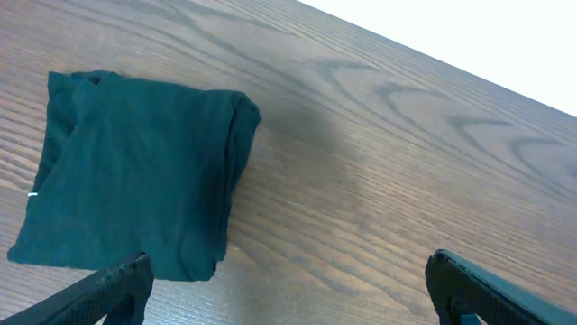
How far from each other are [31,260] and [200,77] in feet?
0.744

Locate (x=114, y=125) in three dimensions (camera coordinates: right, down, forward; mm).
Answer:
(-163, -34, 269)

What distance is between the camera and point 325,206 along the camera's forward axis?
0.311 m

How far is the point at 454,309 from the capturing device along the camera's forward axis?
0.267ft

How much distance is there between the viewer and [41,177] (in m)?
0.250

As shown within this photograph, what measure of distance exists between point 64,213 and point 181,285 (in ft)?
0.367

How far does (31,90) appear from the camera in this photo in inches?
11.19

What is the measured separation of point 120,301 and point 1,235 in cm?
25.1

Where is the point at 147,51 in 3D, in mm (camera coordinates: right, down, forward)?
(-162, -126, 328)

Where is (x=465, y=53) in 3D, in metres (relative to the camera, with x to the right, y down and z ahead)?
(0.246, -0.154, 0.409)

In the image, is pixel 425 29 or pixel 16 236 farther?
pixel 425 29

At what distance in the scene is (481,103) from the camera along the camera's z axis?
41.9 cm

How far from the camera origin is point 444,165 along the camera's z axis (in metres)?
0.366

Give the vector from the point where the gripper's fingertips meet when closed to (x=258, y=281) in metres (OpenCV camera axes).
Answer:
(-0.029, 0.075, 0.174)

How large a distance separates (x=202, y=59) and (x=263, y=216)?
0.196 meters

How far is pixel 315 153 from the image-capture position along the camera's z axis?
13.02 inches

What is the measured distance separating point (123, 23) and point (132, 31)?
16 mm

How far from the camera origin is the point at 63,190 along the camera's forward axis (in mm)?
241

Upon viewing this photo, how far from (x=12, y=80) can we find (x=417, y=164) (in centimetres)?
44.2

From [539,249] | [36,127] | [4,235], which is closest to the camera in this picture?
[4,235]

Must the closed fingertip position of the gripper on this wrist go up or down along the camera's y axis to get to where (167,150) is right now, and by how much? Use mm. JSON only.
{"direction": "up", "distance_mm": 45}

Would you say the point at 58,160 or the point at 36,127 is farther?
the point at 36,127

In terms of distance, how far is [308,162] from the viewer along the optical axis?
1.065ft

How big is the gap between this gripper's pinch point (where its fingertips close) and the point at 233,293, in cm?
19.3

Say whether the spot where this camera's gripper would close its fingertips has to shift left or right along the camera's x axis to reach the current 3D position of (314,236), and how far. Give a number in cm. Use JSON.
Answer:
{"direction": "right", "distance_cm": 2.4}

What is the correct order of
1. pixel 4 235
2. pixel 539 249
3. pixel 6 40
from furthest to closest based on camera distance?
pixel 539 249 → pixel 6 40 → pixel 4 235
